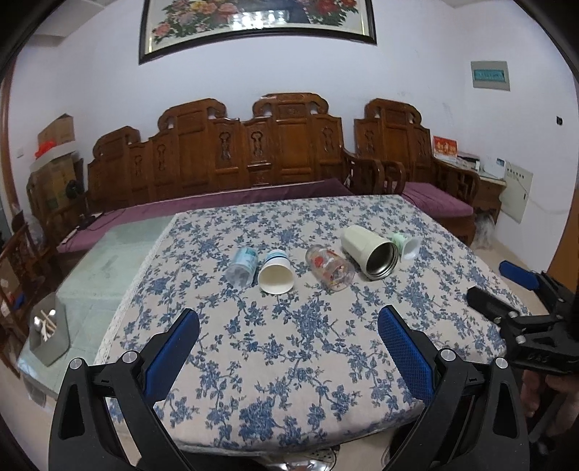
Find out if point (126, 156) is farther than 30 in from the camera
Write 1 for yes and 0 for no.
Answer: 1
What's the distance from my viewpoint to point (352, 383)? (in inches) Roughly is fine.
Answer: 11 in, roughly.
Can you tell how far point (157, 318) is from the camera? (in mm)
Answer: 383 mm.
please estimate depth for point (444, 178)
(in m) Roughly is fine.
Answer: About 1.35 m.
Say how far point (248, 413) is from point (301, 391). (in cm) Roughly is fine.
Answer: roughly 8 cm
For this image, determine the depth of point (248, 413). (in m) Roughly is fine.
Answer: I'd say 0.24 m.
